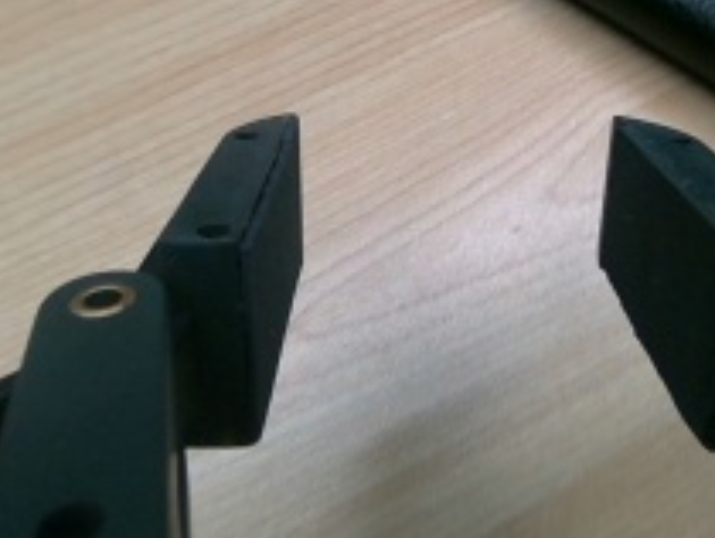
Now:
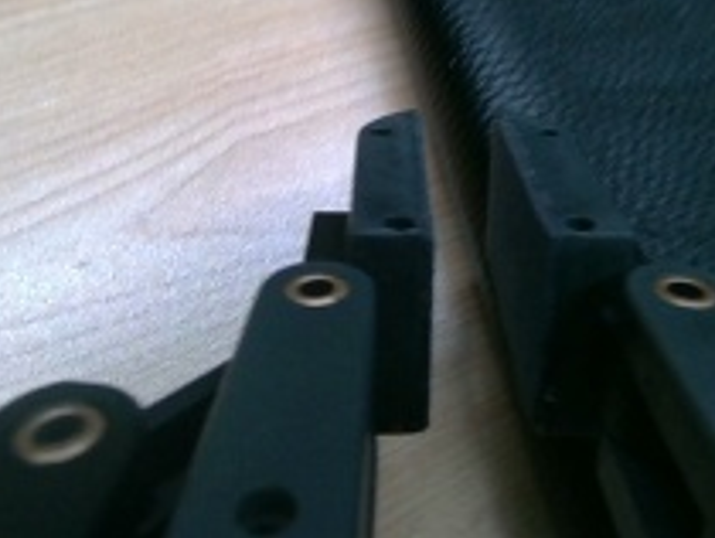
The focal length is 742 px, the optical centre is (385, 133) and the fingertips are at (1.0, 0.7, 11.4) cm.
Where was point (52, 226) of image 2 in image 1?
[485, 204]
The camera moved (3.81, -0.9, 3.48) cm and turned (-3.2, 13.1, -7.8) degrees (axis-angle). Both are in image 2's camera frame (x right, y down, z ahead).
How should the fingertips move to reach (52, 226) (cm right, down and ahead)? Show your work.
Match in image 1: (485, 204)
Lens distortion: small
With the camera's turn undone = (485, 204) rotated by (3.2, -13.1, 7.8) degrees = (307, 163)
Disparity in x = 307 - 52 = 255 px
Pixels from centre = 307 - 385 = -78 px
Depth = (focal length * move right - pixels from centre * move ahead) / disparity = (742 * 3.81 - (-78) * 3.48) / 255 = (2827.02 - (-271.44)) / 255 = 3098.46 / 255 = 12.2 cm
Right of the camera = (x - centre x) * depth / focal length = (52 - 385) * 12.2 / 742 = -5.5 cm
Down from the camera = (y - centre y) * depth / focal length = (226 - 133) * 12.2 / 742 = 1.5 cm
Offset = (right, down, depth) - fingertips = (-5.5, 1.5, 12.2) - (1.0, 0.7, 11.4) = (-6.5, 0.8, 0.8) cm
Between the fingers? no
